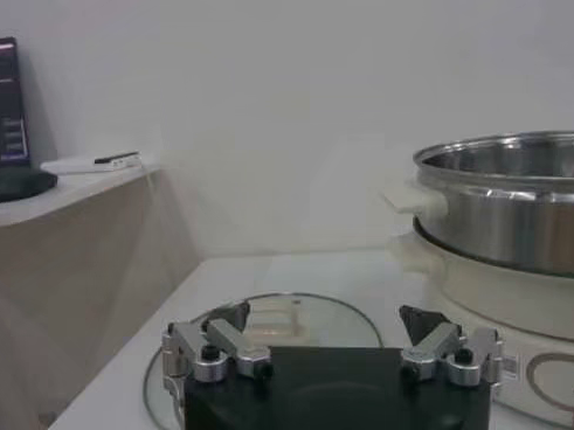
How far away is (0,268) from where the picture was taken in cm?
93.7

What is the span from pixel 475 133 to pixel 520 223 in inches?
16.99

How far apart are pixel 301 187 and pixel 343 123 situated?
14.5 centimetres

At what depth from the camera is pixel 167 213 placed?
32.01 inches

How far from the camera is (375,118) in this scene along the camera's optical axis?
682mm

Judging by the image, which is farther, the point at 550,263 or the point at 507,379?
the point at 507,379

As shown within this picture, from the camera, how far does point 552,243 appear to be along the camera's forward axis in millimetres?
269

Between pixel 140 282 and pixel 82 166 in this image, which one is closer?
pixel 82 166

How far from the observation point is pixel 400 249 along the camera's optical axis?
0.41 metres

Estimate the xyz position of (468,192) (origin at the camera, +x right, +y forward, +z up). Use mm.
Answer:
(150, 309, 19)

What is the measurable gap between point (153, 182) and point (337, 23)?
1.530 ft

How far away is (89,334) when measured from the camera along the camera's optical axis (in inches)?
37.38

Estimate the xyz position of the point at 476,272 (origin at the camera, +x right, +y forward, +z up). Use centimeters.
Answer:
(16.3, 32.0, -5.0)

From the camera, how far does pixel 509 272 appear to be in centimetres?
29.4

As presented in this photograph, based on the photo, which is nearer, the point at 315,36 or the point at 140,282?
the point at 315,36

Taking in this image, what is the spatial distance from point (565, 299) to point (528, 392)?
9.6 centimetres

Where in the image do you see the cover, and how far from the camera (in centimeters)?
(288, 318), 54.8 centimeters

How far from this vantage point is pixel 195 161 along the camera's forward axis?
77.0 cm
